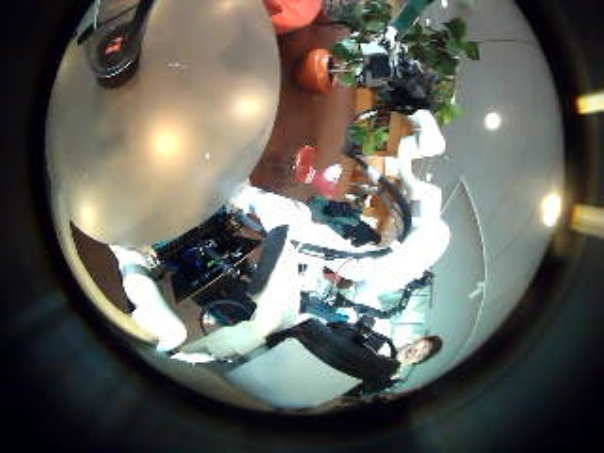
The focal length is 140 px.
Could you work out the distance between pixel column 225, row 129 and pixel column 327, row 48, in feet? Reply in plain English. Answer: As the crow flies, pixel column 225, row 129 to pixel column 327, row 48 is 11.1 feet.
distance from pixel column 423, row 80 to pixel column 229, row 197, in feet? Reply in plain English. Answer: Between pixel column 423, row 80 and pixel column 229, row 197, the distance is 2.0 feet.
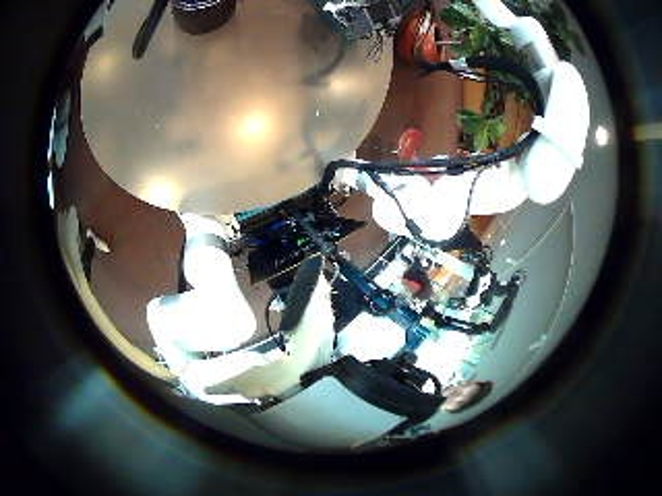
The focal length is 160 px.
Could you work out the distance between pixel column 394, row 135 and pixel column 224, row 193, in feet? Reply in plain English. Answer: As the crow flies, pixel column 394, row 135 to pixel column 224, row 193 is 6.6 feet.
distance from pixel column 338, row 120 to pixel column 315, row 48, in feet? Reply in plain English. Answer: Between pixel column 338, row 120 and pixel column 315, row 48, the distance is 0.6 feet.
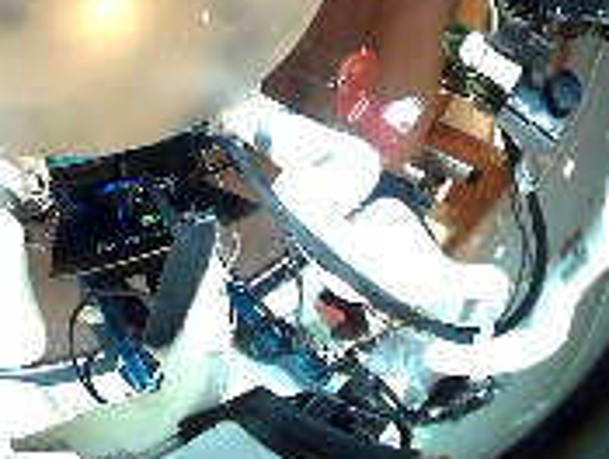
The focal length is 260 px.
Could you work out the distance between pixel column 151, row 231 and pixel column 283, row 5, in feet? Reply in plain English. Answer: As the crow flies, pixel column 151, row 231 to pixel column 283, row 5 is 1.5 feet.
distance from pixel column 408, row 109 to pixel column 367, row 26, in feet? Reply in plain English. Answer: Between pixel column 408, row 109 and pixel column 367, row 26, the distance is 3.1 feet.
